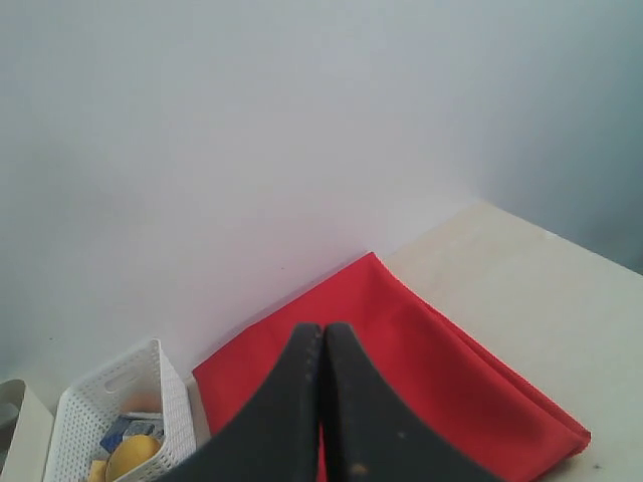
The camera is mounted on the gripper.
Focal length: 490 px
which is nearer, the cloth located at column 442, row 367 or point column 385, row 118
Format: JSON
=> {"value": "cloth located at column 442, row 367"}
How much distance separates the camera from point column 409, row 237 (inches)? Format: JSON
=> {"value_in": 31.0}
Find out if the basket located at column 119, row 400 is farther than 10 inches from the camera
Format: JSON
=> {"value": true}
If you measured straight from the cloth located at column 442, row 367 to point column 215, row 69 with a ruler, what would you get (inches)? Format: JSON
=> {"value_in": 16.8}
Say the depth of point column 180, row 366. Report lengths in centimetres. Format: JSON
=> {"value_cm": 72.6}
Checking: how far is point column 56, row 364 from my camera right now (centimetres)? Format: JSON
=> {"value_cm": 65.7}
